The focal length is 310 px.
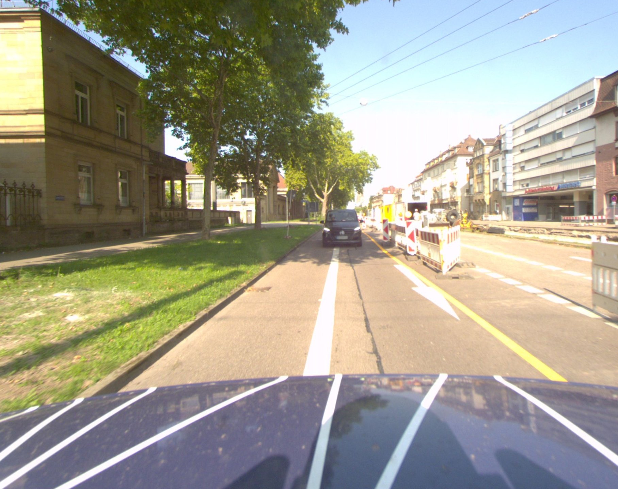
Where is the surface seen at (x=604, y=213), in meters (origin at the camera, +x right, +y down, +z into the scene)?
(31.62, -3.25, 29.84)

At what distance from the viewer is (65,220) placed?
14704 mm

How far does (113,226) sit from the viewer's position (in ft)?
57.2

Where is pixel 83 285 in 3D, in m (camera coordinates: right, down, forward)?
(-4.64, 0.82, 7.09)

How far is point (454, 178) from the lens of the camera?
7211 cm

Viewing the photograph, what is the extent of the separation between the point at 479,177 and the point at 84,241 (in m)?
61.7

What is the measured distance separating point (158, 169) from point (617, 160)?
139 ft

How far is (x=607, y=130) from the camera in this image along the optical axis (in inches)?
1128

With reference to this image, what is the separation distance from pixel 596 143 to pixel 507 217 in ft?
67.9

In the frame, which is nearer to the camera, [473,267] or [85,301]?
[85,301]

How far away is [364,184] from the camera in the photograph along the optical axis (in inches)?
2633

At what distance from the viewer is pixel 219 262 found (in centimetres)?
1058

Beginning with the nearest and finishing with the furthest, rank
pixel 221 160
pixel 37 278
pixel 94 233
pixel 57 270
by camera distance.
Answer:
pixel 37 278 → pixel 57 270 → pixel 94 233 → pixel 221 160

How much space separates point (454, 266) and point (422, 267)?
105cm

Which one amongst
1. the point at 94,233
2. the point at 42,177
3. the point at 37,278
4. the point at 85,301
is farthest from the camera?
the point at 94,233

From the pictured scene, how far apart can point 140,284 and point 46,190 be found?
9.94 meters

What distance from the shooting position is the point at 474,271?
7.90 m

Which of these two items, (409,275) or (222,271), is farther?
(222,271)

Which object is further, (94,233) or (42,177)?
(94,233)

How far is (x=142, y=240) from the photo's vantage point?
18195 millimetres

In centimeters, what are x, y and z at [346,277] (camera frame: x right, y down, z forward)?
(106, 86, 829)

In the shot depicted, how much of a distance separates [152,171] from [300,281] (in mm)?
16815

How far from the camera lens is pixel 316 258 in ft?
40.3
